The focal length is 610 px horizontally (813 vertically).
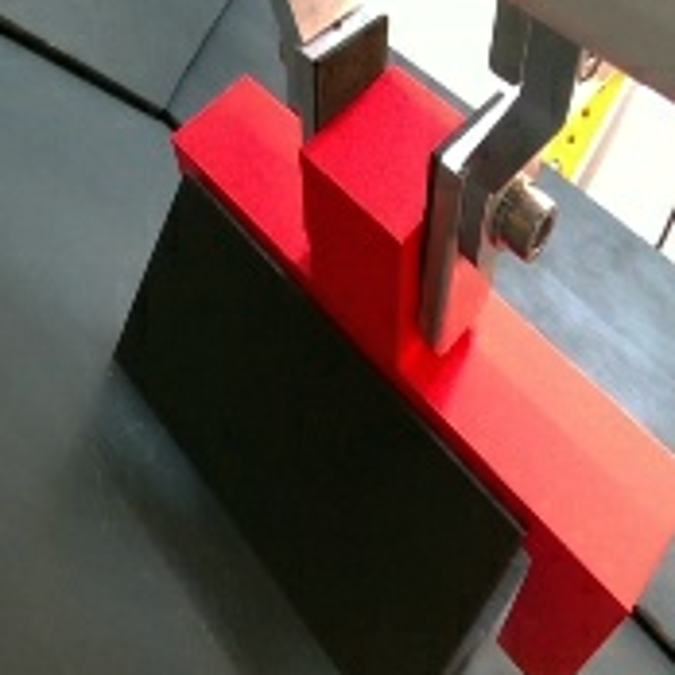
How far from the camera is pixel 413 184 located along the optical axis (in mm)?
128

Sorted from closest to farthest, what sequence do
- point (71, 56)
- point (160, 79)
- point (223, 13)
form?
point (71, 56) → point (160, 79) → point (223, 13)

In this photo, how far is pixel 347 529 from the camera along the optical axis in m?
0.145

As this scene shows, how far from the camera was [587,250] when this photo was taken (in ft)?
1.443

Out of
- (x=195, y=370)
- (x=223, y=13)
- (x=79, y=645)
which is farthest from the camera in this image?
(x=223, y=13)

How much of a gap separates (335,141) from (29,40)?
0.357 meters

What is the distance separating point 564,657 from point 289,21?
0.422ft

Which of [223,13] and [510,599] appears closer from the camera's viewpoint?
[510,599]

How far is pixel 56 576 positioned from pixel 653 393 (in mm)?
368

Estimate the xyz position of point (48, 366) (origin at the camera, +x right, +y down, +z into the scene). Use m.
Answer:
(-0.077, 0.006, 0.164)

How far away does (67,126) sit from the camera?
0.339m

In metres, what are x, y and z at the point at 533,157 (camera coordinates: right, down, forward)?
(0.035, -0.024, 0.109)

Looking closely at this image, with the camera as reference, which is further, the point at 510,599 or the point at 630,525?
the point at 510,599

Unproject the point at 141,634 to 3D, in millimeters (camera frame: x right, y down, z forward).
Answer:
(-38, 43, 117)

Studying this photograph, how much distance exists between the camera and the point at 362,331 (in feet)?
0.483

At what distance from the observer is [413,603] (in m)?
0.136

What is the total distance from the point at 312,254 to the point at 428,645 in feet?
0.245

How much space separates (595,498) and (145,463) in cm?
11.0

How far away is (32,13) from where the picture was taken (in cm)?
40.8

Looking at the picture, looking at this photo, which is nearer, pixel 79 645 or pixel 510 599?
pixel 79 645

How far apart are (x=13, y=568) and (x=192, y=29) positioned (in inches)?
19.58

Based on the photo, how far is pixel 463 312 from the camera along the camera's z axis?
13.5cm

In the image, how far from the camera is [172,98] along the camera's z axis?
522mm
